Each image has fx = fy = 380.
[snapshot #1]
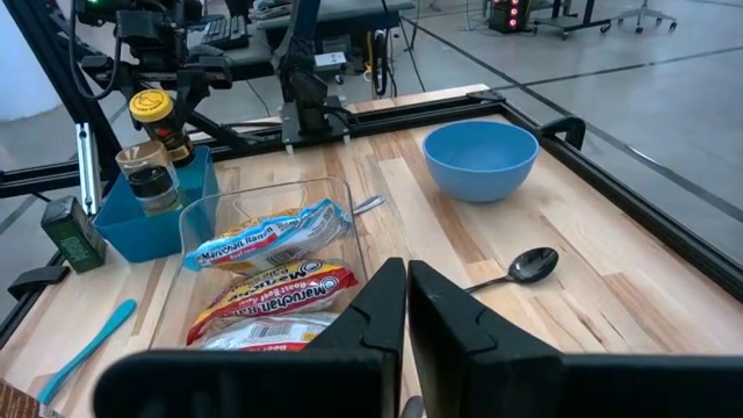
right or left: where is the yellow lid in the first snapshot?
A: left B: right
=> A
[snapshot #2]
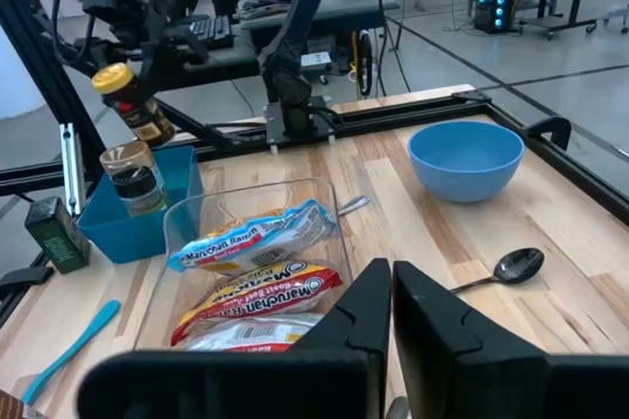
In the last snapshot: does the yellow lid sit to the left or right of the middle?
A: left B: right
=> A
